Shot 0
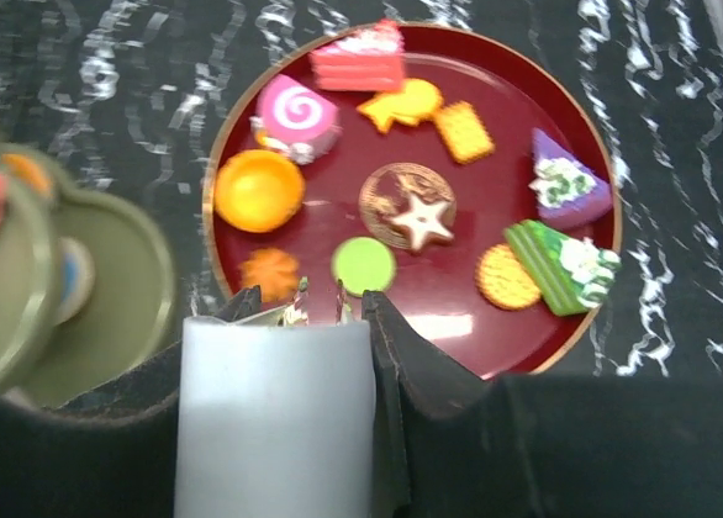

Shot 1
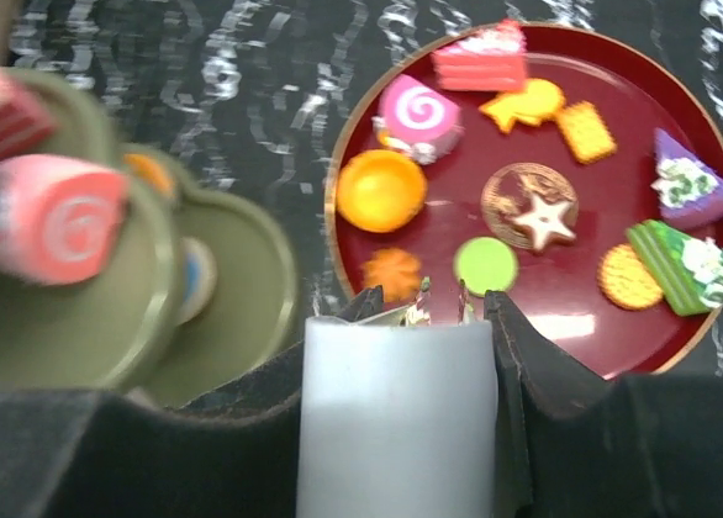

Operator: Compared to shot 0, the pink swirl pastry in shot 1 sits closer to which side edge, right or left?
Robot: right
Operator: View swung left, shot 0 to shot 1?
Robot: yes
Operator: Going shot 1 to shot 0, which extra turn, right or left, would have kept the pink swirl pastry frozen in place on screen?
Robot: left
